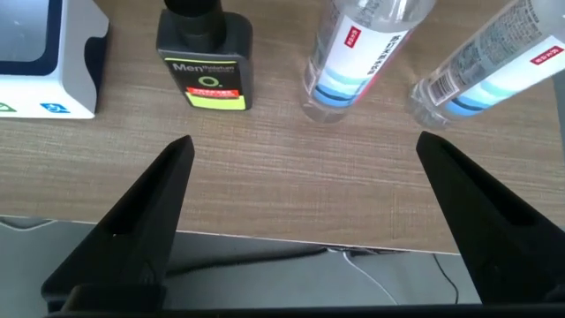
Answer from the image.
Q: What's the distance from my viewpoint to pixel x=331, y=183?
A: 28.6 cm
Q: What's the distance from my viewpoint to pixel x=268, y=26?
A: 32.2 cm
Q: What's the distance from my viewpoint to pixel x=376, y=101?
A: 31.3 cm
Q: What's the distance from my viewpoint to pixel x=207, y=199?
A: 27.3 cm
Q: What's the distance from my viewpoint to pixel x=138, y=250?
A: 7.1 cm
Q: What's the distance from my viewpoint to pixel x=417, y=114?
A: 30.2 cm
